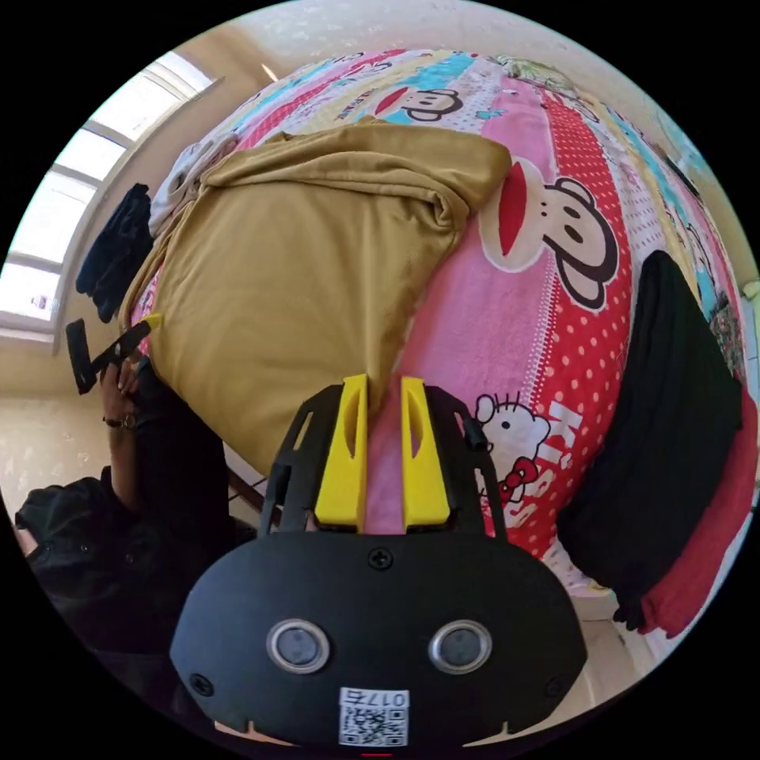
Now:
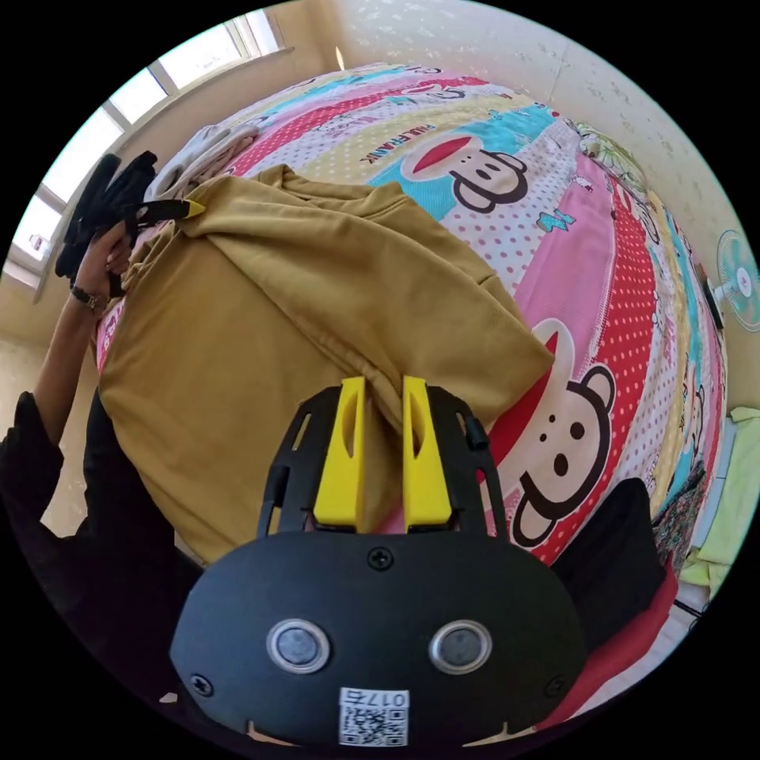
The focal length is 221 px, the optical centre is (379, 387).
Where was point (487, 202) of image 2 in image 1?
[435, 115]
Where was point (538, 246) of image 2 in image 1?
[482, 126]
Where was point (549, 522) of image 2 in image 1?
[594, 283]
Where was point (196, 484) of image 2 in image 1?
[246, 343]
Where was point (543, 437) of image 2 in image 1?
[542, 214]
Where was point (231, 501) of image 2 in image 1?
[284, 338]
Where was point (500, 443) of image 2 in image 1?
[509, 219]
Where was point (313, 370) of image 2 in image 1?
[344, 210]
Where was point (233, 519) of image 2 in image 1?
[286, 357]
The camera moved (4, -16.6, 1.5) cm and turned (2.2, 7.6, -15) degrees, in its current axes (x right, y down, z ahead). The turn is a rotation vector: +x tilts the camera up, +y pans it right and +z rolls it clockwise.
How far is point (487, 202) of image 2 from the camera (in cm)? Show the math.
Same point in image 1: (435, 115)
Lens distortion: too large to triangulate
Depth ≈ 19.2 cm
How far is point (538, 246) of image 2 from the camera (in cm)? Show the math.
Same point in image 1: (482, 126)
Lens distortion: too large to triangulate
Depth ≈ 18.1 cm
